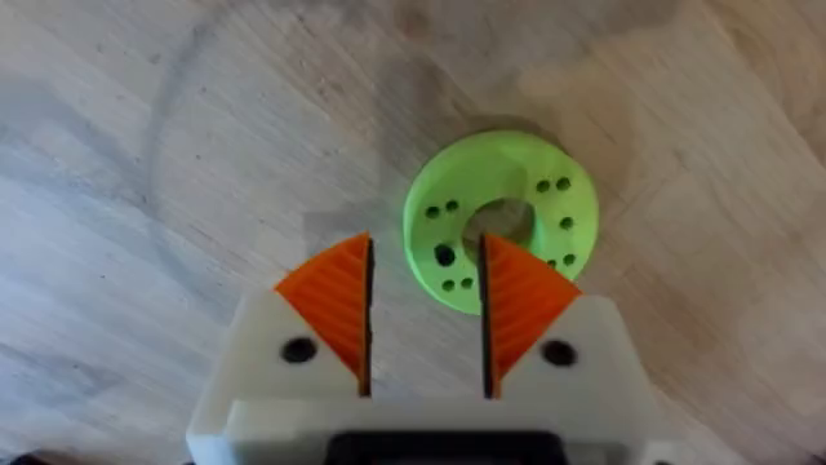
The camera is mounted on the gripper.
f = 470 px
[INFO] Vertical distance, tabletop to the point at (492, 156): 1.7 in
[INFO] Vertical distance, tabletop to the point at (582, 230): 1.7 in
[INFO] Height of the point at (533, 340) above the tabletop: 4.5 in
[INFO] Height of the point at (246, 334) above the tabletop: 4.2 in
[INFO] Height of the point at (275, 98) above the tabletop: 0.0 in
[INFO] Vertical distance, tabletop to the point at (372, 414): 5.5 in
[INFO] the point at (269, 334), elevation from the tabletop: 4.2 in
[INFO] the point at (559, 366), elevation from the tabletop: 4.9 in
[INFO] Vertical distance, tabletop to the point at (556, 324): 4.4 in
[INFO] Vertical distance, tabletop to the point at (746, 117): 0.0 in
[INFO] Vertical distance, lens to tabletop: 8.0 in
